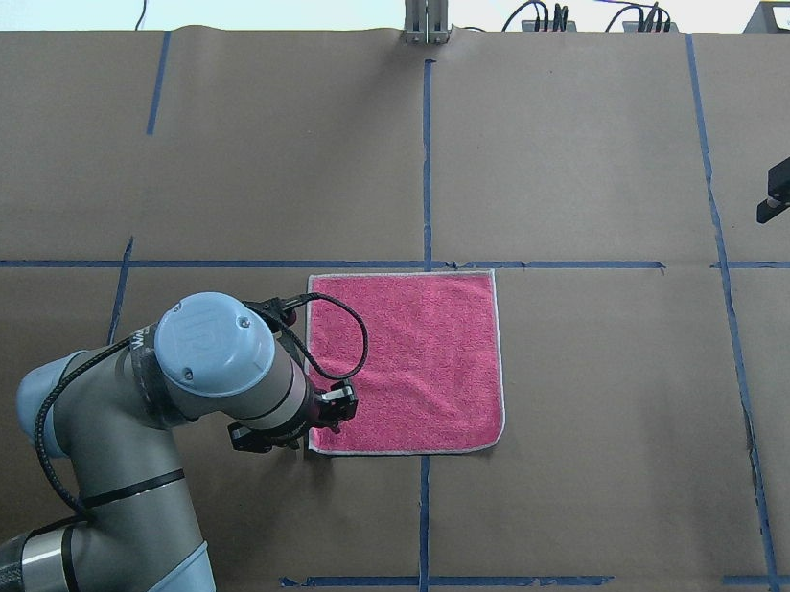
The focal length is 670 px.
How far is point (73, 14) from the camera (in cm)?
118.9
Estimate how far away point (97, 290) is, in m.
0.88
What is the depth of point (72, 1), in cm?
119.8
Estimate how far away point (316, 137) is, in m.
0.97
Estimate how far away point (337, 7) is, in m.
1.20
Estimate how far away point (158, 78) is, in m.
1.00
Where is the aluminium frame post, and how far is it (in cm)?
(426, 22), 99.2 cm
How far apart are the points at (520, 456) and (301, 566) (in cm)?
28.3
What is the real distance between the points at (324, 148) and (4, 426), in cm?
54.9
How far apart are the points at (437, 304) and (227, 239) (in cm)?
30.0
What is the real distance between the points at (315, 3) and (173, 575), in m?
1.05
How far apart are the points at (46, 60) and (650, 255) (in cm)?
94.3
